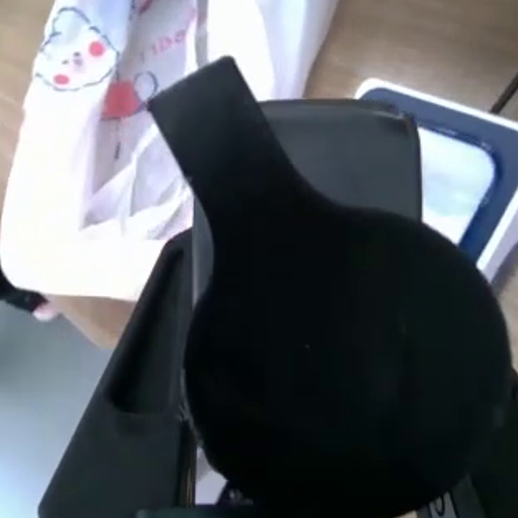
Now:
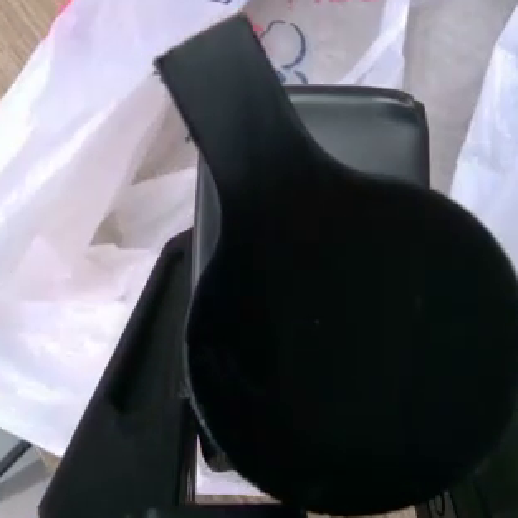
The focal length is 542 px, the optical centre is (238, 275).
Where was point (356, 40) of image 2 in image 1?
[179, 66]
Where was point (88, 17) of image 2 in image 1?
[37, 120]
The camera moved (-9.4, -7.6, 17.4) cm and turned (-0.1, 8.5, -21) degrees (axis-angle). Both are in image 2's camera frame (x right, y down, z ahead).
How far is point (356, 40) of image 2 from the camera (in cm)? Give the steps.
In image 1: (179, 66)
Lens distortion: small
Corrected for the turn = (179, 66) rotated by (0.1, -8.5, 21) degrees = (179, 39)
Parallax in x = 179 - 356 = -177 px
Pixels from centre = 179 - 238 = -59 px
Depth = (focal length * move right - pixels from centre * move ahead) / parallax = (542 * (-9.4) - (-59) * 17.4) / (-177) = (-5094.8 - (-1026.6)) / (-177) = -4068.2 / (-177) = 23.0 cm
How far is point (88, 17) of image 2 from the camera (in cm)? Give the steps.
In image 1: (37, 120)
Lens distortion: small
Corrected for the turn = (37, 120) rotated by (0.1, -8.5, 21) degrees = (17, 29)
Parallax in x = 17 - 88 = -71 px
Pixels from centre = 17 - 238 = -221 px
Depth = (focal length * move right - pixels from centre * move ahead) / parallax = (542 * (-9.4) - (-221) * 17.4) / (-71) = (-5094.8 - (-3845.4)) / (-71) = -1249.4 / (-71) = 17.6 cm
